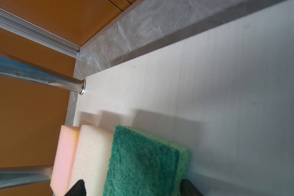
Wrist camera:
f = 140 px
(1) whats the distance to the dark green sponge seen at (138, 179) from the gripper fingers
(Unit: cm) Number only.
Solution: 1.4
